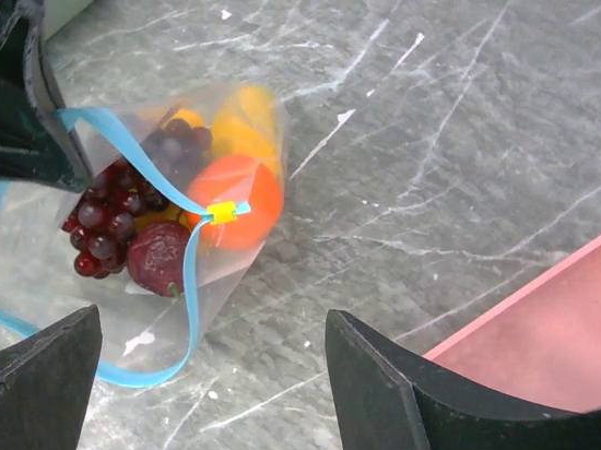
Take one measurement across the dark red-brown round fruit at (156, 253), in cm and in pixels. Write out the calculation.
Physical size ≈ 5.3 cm
Edges: (152, 292), (160, 222)
Size in pixels = sqrt((160 - 152)^2 + (292 - 222)^2) = 70 px
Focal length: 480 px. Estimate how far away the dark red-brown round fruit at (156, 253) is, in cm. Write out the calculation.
Distance = focal length * physical size / size in pixels = 480 * 5.3 / 70 = 36.3 cm
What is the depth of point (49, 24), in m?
0.507
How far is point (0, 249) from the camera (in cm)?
47.3
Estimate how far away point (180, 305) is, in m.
0.442
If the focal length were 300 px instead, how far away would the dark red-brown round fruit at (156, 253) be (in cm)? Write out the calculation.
Distance = focal length * physical size / size in pixels = 300 * 5.3 / 70 = 22.7 cm
